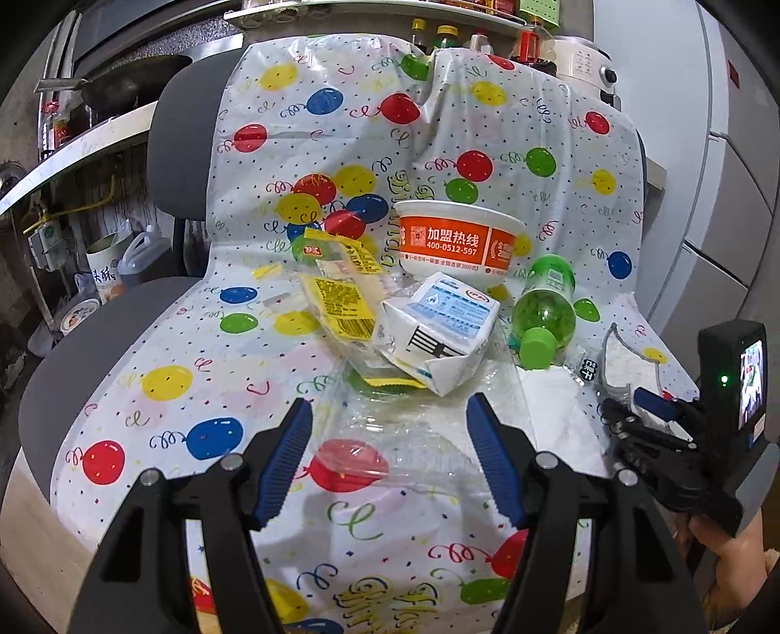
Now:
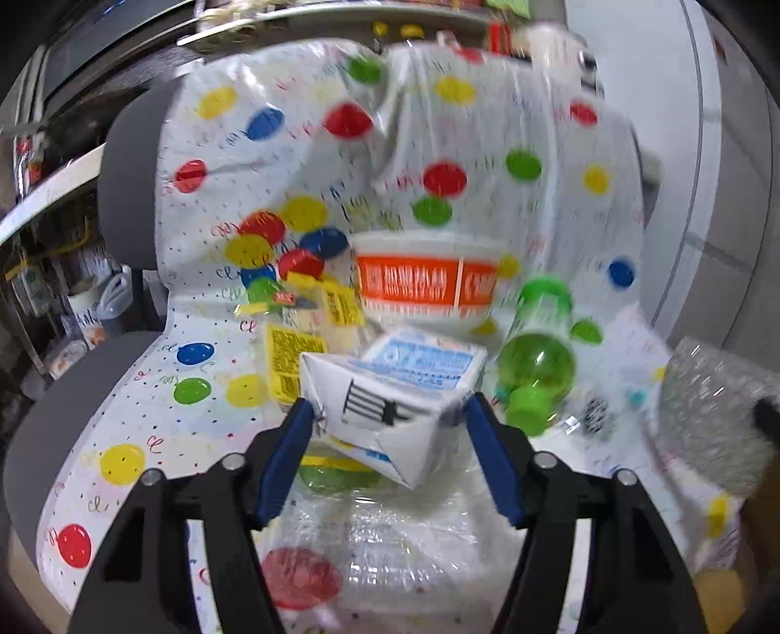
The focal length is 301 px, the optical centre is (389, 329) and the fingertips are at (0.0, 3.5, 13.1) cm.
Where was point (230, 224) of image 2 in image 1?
[285, 182]
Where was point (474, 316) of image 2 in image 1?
[495, 276]
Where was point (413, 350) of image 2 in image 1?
[449, 297]
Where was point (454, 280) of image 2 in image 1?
[483, 243]
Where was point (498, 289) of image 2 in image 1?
[512, 263]
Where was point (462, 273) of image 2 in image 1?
[490, 238]
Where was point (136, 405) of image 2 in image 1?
[180, 334]
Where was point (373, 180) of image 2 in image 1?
[415, 159]
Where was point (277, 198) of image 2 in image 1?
[332, 164]
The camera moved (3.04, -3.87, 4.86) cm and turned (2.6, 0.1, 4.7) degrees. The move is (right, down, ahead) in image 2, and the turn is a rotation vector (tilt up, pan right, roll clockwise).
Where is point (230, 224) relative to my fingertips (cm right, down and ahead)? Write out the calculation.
Match in image 1: (285, 182)
Lens distortion: too large to triangulate
Estimated depth ≈ 27.4 cm
Right of the camera ≈ -17.0 cm
Down from the camera ≈ -11.2 cm
Offset = (right, down, depth) - fingertips = (-17.0, -11.2, 27.4) - (0.0, 3.5, 13.1) = (-17.0, -14.7, 14.3) cm
Between the fingers? no
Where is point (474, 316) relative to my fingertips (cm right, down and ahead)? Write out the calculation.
Match in image 1: (495, 276)
Lens distortion: too large to triangulate
Estimated depth ≈ 22.9 cm
Right of the camera ≈ 6.7 cm
Down from the camera ≈ -1.0 cm
Offset = (right, down, depth) - fingertips = (6.7, -1.0, 22.9) - (0.0, 3.5, 13.1) = (6.7, -4.5, 9.8) cm
Between the fingers? no
